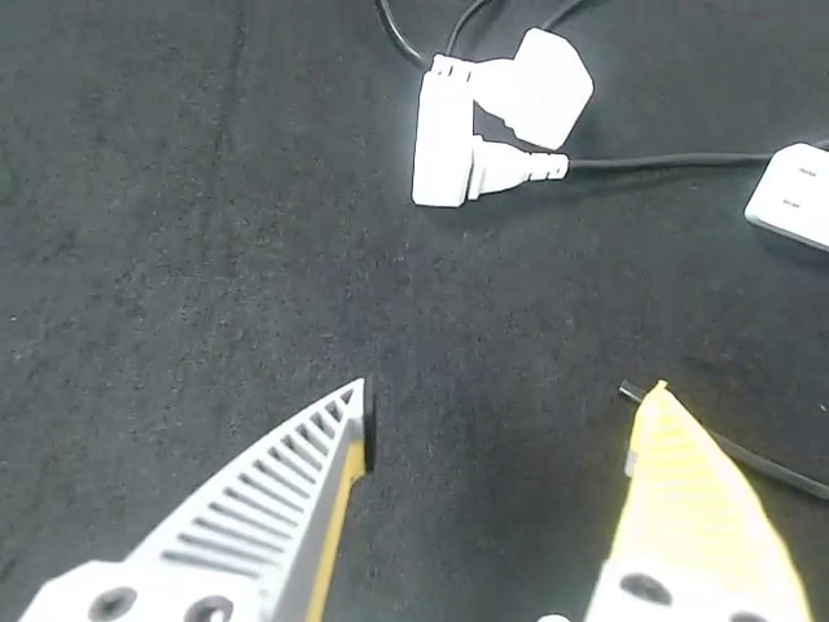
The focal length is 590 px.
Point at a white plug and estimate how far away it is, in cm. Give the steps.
Location: (786, 204)
Edge pixels: (784, 235), (816, 149)
Apparent size = √((816 - 784)² + (235 - 149)²) = 92 px
Physical size ≈ 3.3 cm
Distance from the camera = focal length · physical size / apparent size = 590 · 3.3 / 92 = 21.2 cm
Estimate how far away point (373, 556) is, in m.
0.18
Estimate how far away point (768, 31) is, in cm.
28.3
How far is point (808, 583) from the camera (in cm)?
17.5
